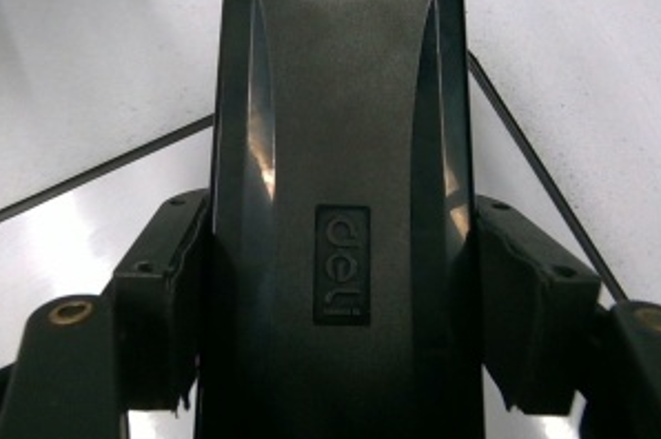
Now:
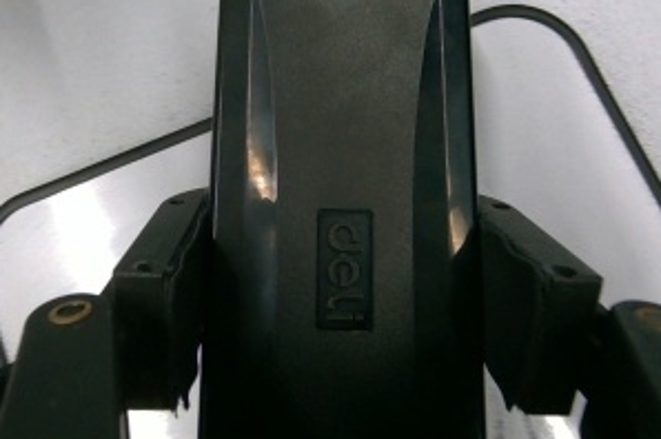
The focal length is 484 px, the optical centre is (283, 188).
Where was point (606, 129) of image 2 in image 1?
[514, 149]
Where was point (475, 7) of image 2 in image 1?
hidden
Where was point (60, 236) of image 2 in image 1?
[36, 248]
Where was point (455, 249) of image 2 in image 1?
moved
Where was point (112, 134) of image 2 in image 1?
[83, 159]
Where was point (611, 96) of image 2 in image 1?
[517, 120]
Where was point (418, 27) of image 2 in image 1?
moved
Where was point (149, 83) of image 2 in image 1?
[117, 114]
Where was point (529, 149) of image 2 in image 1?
hidden
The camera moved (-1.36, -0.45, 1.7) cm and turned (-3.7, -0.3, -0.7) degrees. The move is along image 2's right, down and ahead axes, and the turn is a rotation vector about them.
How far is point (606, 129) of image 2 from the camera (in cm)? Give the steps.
Match in image 1: (514, 149)
Lens distortion: small
With the camera's turn undone = (514, 149) rotated by (3.7, 0.3, 0.7) degrees = (519, 120)
Disparity in x = 519 - 606 = -87 px
Pixels from centre = 519 - 283 = 236 px
Depth = (focal length * move right - pixels from centre * move ahead) / disparity = (484 * (-1.36) - 236 * 1.7) / (-87) = (-658.24 - 401.2) / (-87) = -1059.44 / (-87) = 12.2 cm
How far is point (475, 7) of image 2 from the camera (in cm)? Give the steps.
Match in image 1: hidden, so can't triangulate
Depth by eye: about 12.9 cm
